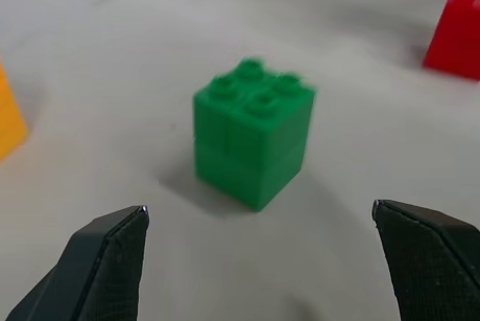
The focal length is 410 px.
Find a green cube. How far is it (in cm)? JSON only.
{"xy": [252, 116], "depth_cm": 12.7}
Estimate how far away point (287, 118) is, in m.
0.129
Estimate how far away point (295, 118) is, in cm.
13.4
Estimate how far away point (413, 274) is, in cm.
8.2
